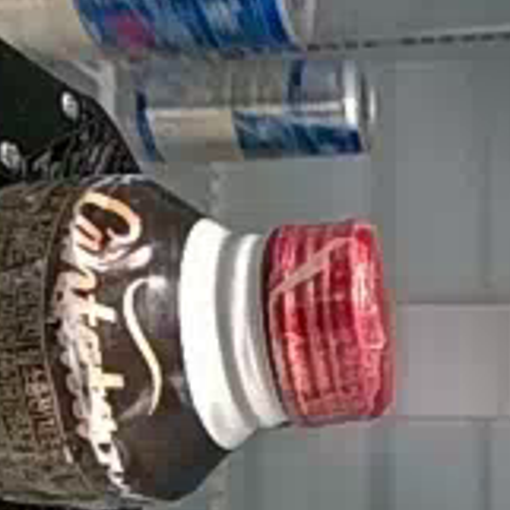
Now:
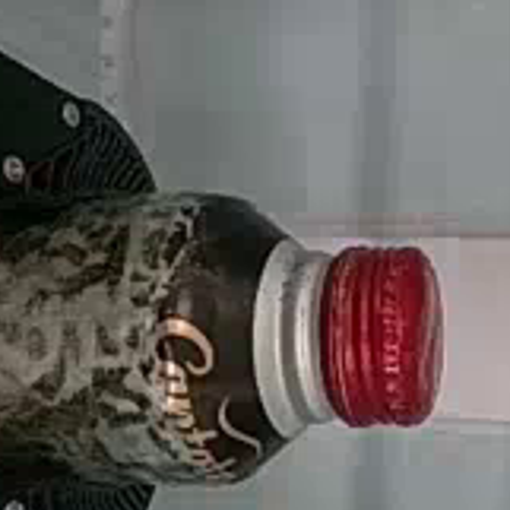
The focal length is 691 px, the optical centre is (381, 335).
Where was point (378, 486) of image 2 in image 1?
[386, 461]
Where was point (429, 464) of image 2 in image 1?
[418, 445]
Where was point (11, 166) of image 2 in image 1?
moved
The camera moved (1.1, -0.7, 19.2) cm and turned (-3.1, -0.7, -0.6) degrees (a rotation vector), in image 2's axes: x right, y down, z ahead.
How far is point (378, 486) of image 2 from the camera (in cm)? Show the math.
In image 1: (386, 461)
Lens distortion: small
Without the rotation = (386, 461) rotated by (3.1, 0.7, 0.6) degrees = (393, 423)
Shift in y = 423 - 486 = -63 px
Pixels from centre = 423 - 335 = 88 px
Depth = (focal length · move down - pixels from centre · move ahead) / shift = (691 · (-0.7) - 88 · 19.2) / (-63) = (-483.7 - 1689.6) / (-63) = -2173.3 / (-63) = 34.5 cm
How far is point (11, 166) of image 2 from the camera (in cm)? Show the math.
In image 1: it moved, so can't triangulate
Depth ≈ 12.7 cm
